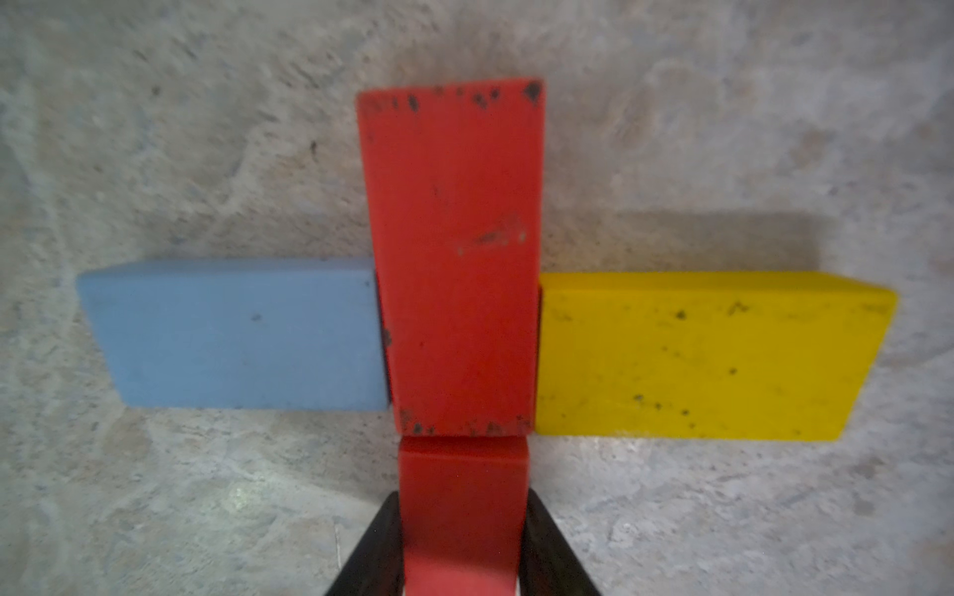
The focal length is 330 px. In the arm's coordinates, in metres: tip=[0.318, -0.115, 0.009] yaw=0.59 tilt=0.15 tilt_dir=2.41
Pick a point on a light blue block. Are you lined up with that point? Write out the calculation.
Light blue block: at (232, 335)
Spot straight below the gripper: (463, 500)
Gap right in the picture ≈ -0.045 m
Gap up in the picture ≈ 0.053 m
Picture right, in the arm's axes = (cos(yaw), sin(yaw)) = (cos(0.59), sin(0.59)) = (0.831, 0.556)
Picture up, in the arm's axes = (-sin(yaw), cos(yaw)) = (-0.556, 0.831)
Move = gap right · picture right + gap up · picture up = -0.045 · (0.831, 0.556) + 0.053 · (-0.556, 0.831) = (-0.067, 0.019) m
Goal = tip + move = (0.318, -0.115) + (-0.067, 0.019) = (0.251, -0.096) m
Length of the move = √((-0.067)² + 0.019²) = 0.070 m
Lined up (within 0.02 m)? 0.070 ≥ 0.02, so no
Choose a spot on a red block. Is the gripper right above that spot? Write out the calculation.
Red block: at (465, 505)
Spot straight below the gripper: (463, 500)
Gap right in the picture ≈ 0.001 m
Gap up in the picture ≈ 0.015 m
Picture right, in the arm's axes = (cos(yaw), sin(yaw)) = (cos(0.59), sin(0.59)) = (0.831, 0.556)
Picture up, in the arm's axes = (-sin(yaw), cos(yaw)) = (-0.556, 0.831)
Move = gap right · picture right + gap up · picture up = 0.001 · (0.831, 0.556) + 0.015 · (-0.556, 0.831) = (-0.008, 0.013) m
Goal = tip + move = (0.318, -0.115) + (-0.008, 0.013) = (0.310, -0.102) m
Length of the move = √((-0.008)² + 0.013²) = 0.015 m
Lined up (within 0.02 m)? 0.015 < 0.02, so yes
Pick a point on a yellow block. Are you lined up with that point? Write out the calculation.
Yellow block: at (712, 355)
Spot straight below the gripper: (463, 500)
Gap right in the picture ≈ 0.048 m
Gap up in the picture ≈ 0.051 m
Picture right, in the arm's axes = (cos(yaw), sin(yaw)) = (cos(0.59), sin(0.59)) = (0.831, 0.556)
Picture up, in the arm's axes = (-sin(yaw), cos(yaw)) = (-0.556, 0.831)
Move = gap right · picture right + gap up · picture up = 0.048 · (0.831, 0.556) + 0.051 · (-0.556, 0.831) = (0.012, 0.069) m
Goal = tip + move = (0.318, -0.115) + (0.012, 0.069) = (0.330, -0.046) m
Length of the move = √(0.012² + 0.069²) = 0.070 m
Lined up (within 0.02 m)? 0.070 ≥ 0.02, so no
